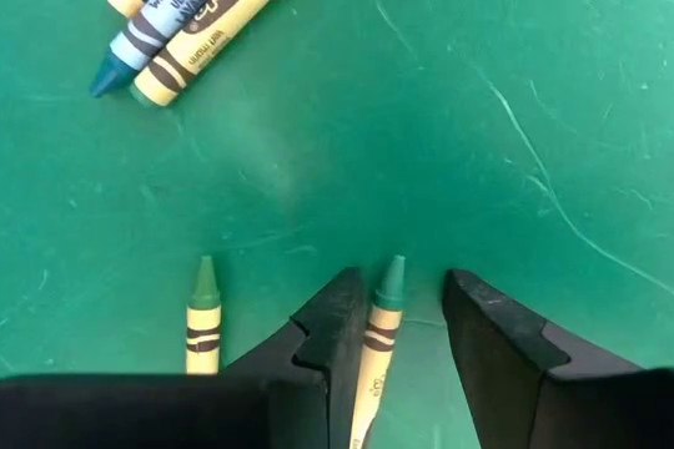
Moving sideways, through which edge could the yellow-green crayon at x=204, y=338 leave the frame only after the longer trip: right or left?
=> right
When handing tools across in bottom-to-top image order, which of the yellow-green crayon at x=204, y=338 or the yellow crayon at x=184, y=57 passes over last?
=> the yellow crayon
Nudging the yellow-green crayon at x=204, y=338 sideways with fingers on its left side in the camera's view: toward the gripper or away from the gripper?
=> toward the gripper
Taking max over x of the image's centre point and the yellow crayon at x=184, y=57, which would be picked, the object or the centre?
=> the centre
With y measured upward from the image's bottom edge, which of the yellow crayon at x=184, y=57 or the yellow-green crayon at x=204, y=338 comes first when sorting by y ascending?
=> the yellow-green crayon
